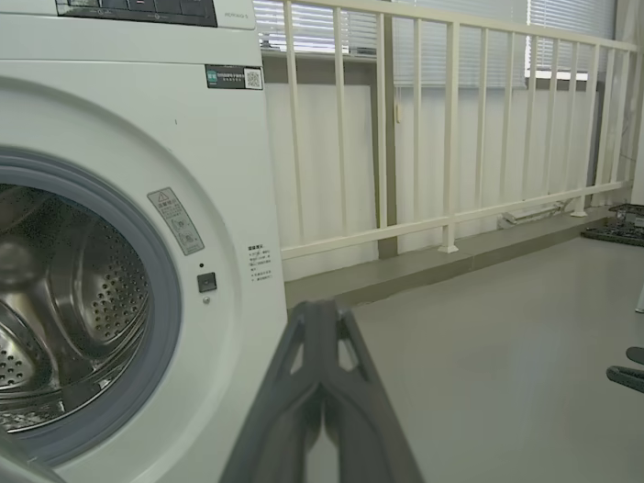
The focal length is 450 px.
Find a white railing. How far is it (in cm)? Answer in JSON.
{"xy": [540, 189], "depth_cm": 212.8}
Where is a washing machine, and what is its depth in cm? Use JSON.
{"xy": [10, 171], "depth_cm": 39.0}
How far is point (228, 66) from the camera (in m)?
0.485
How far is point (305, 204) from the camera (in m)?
1.593
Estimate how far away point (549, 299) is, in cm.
152.0
